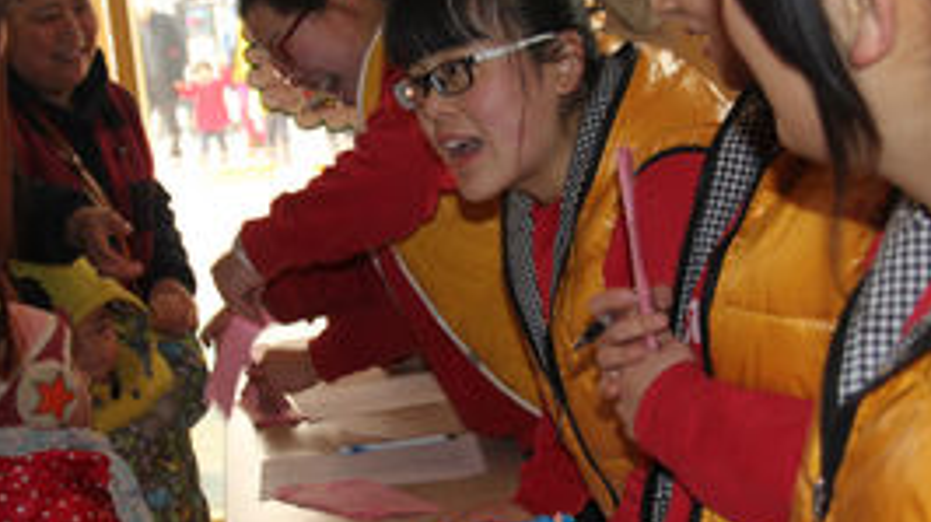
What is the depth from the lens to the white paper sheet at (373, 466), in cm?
239.1
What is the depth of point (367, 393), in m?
2.94
